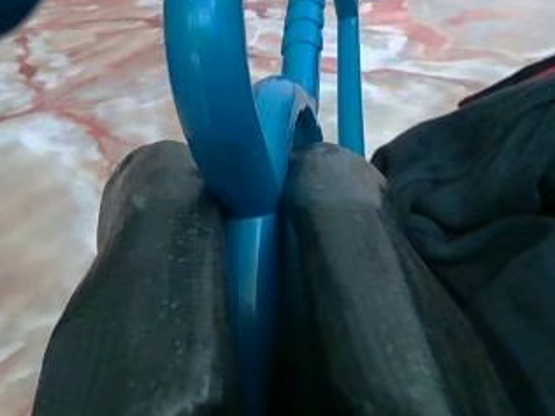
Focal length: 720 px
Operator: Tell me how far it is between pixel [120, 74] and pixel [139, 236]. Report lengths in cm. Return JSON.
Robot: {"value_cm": 52.9}
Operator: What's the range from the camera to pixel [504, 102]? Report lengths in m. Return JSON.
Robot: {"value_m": 0.289}
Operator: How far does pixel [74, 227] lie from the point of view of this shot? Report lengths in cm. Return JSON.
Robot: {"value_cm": 39.6}
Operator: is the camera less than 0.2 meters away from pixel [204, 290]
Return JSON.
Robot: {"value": true}
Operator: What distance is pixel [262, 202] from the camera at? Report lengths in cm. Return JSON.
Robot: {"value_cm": 7.6}
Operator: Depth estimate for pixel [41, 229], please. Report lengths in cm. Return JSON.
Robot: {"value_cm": 39.8}
